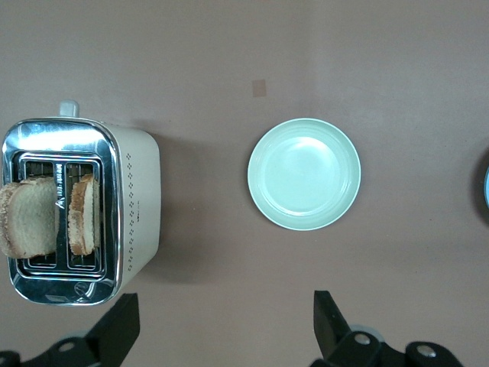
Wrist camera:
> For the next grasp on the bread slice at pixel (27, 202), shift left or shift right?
Left.
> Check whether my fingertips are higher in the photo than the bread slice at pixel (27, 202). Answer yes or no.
No.
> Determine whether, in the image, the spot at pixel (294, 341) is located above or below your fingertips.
Below.
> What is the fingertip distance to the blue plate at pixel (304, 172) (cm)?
40.0 cm.
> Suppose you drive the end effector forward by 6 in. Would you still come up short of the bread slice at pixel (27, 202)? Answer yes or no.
Yes.
